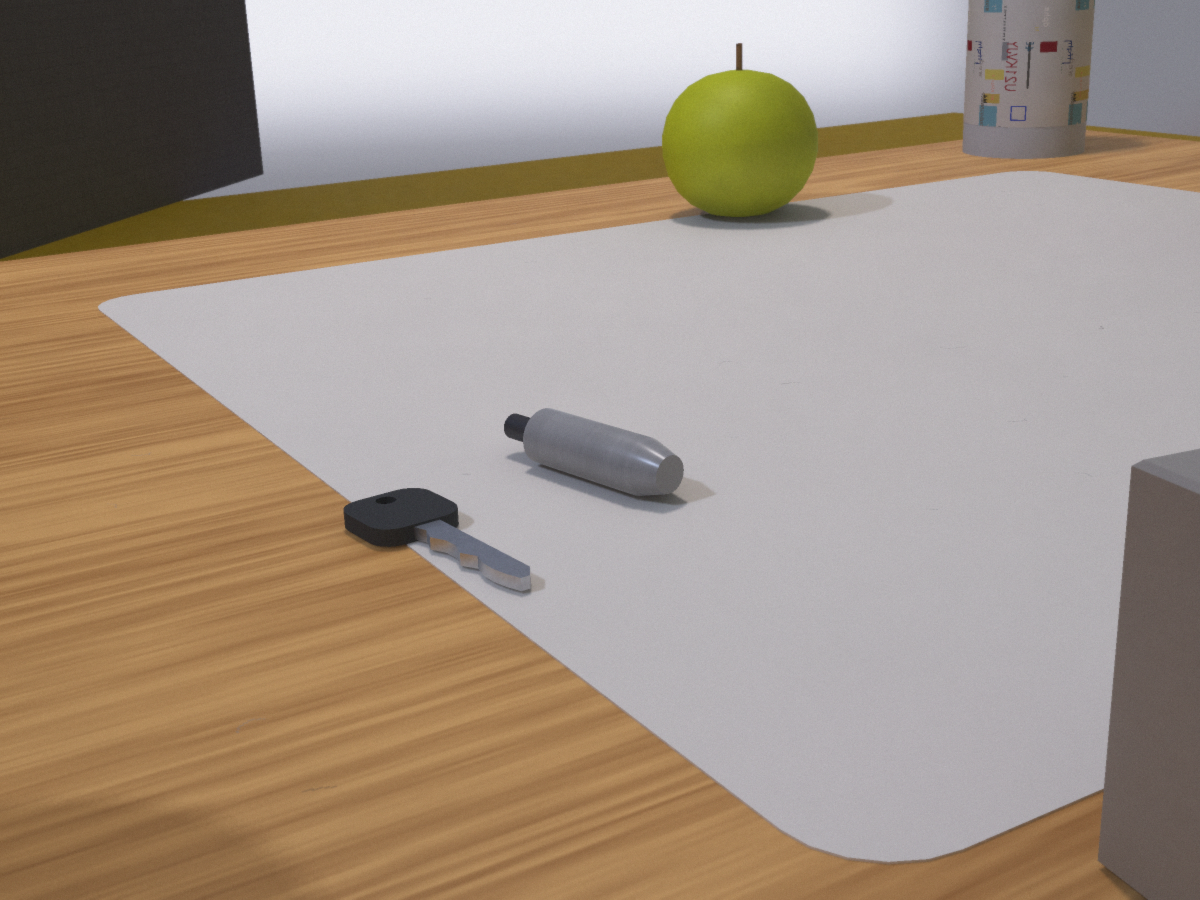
the plug at pixel (x=597, y=452) vs the surface at (x=201, y=34) farther: The surface at (x=201, y=34).
the surface at (x=70, y=97)/the key at pixel (x=431, y=527) closer to camera: The key at pixel (x=431, y=527).
camera proximity the surface at (x=640, y=426) vs the surface at (x=1082, y=813): The surface at (x=1082, y=813).
closer: the surface at (x=659, y=168) or the surface at (x=22, y=89): The surface at (x=22, y=89).
